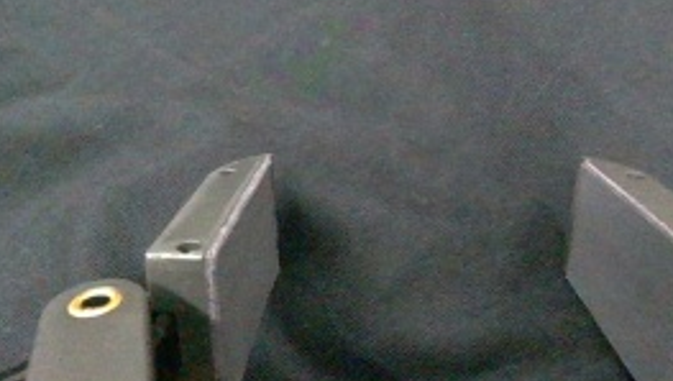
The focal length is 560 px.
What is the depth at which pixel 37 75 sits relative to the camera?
0.173 meters

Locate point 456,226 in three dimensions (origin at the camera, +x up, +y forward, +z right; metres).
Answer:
(-0.008, 0.119, 0.026)

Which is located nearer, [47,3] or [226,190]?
[226,190]

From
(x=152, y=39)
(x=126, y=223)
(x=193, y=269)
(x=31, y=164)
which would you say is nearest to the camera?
(x=193, y=269)

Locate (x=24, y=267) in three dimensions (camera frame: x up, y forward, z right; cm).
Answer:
(-1.6, 11.9, -6.5)

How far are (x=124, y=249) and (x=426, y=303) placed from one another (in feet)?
0.209

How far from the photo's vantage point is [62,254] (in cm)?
11.9

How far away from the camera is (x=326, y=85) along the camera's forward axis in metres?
0.154

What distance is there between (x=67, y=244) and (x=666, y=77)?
147 millimetres

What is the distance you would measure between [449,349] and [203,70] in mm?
112

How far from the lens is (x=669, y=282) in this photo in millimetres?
71

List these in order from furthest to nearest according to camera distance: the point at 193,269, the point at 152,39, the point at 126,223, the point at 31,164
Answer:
the point at 152,39 > the point at 31,164 > the point at 126,223 > the point at 193,269

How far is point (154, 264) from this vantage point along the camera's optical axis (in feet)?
0.234

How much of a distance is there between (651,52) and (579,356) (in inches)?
3.65

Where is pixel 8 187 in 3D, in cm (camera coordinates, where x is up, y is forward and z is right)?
(0.1, 14.1, -8.1)

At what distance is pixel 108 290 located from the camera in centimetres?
7.0

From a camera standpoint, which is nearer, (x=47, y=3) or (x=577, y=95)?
(x=577, y=95)

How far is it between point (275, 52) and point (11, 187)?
0.254 feet

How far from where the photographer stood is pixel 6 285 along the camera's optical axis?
0.116m

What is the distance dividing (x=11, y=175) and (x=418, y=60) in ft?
0.363

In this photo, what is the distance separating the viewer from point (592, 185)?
9.0 cm

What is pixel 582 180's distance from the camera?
0.094m

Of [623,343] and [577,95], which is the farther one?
[577,95]
